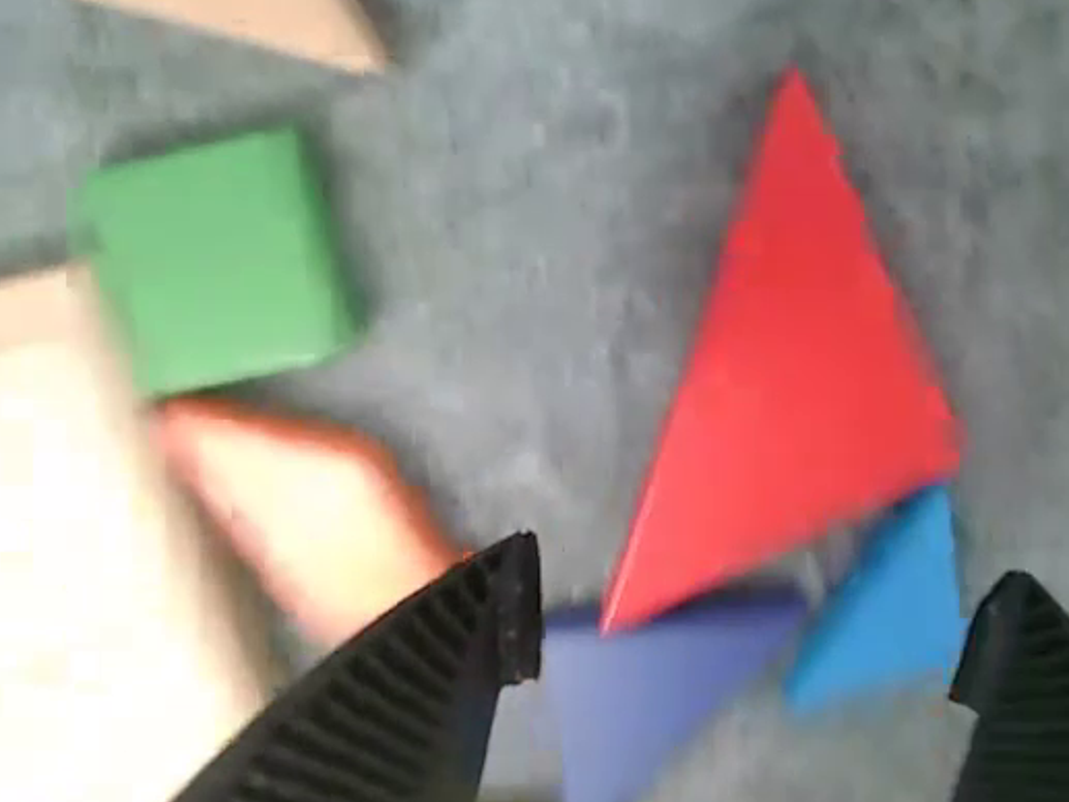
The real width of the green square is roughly 0.04 meters.
